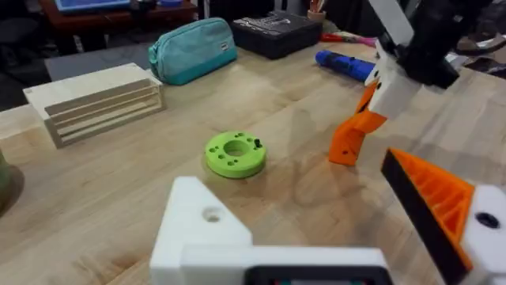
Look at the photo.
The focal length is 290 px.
[INFO] grip width for the teal pouch: 11 centimeters
